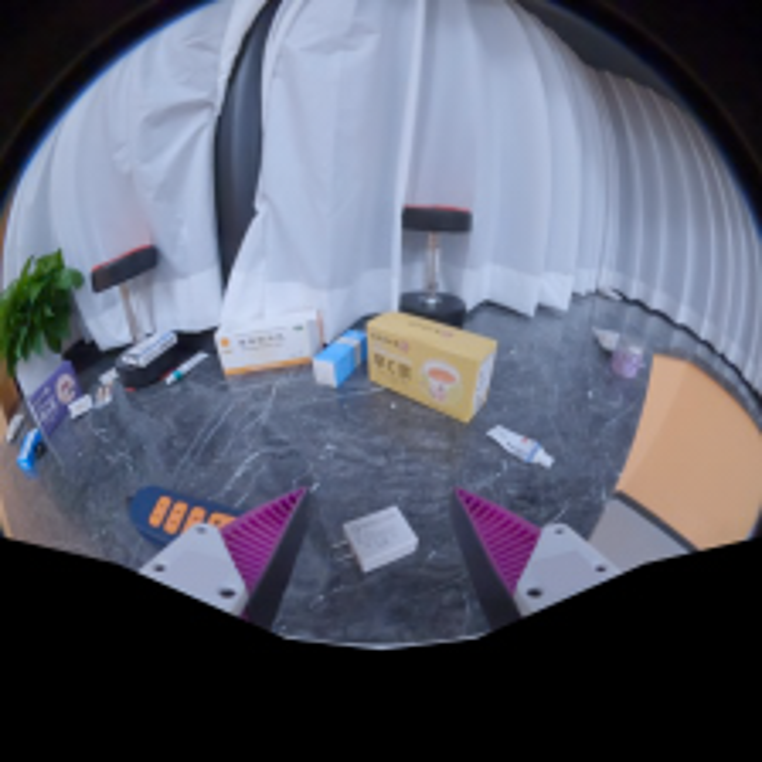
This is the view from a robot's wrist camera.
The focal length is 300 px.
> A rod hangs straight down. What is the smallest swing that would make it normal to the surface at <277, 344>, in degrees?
84°
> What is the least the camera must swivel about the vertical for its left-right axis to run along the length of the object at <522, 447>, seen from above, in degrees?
53°
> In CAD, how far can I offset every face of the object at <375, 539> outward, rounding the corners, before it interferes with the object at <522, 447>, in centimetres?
17.2 cm
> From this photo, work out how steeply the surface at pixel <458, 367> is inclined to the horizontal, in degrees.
87°
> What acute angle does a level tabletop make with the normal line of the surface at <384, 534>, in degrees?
89°
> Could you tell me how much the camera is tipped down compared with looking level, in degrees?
33°
